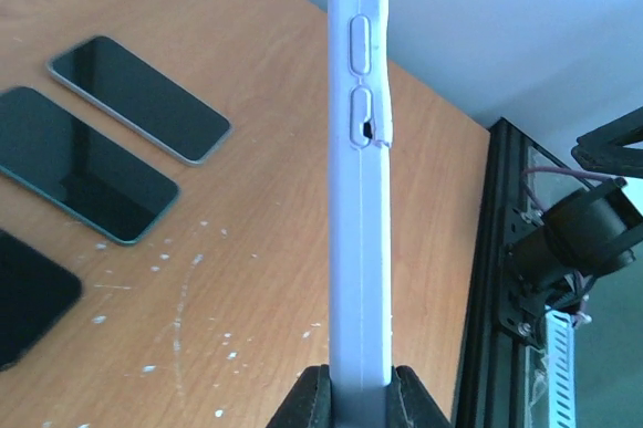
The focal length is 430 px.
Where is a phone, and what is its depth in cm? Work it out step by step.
Location: (104, 73)
Opposite edges: (70, 50), (216, 147)
Apparent size = √((216 - 70)² + (147 - 50)²) = 175 px
Real size ≈ 14.9 cm
Distance from the camera = focal length × real size / apparent size = 430 × 14.9 / 175 = 36.6 cm
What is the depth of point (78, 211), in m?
0.310
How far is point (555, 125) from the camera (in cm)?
72.2
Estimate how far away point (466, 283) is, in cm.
48.2
